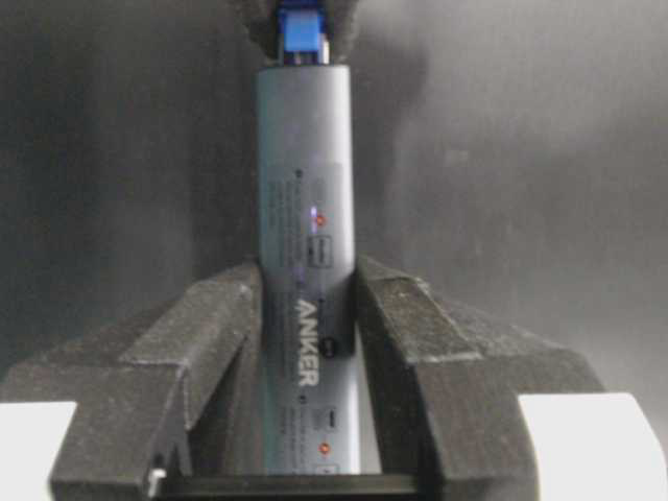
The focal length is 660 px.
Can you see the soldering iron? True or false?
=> false
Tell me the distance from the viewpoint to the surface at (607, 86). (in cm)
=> approx. 18.4 cm
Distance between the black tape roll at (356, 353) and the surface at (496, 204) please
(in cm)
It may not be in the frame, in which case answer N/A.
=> N/A
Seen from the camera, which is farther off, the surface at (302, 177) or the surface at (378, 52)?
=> the surface at (378, 52)
